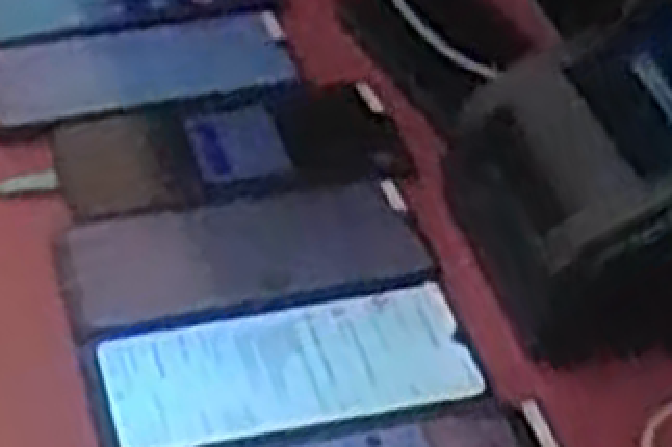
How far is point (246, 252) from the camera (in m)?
0.762
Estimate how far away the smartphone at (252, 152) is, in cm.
82.2
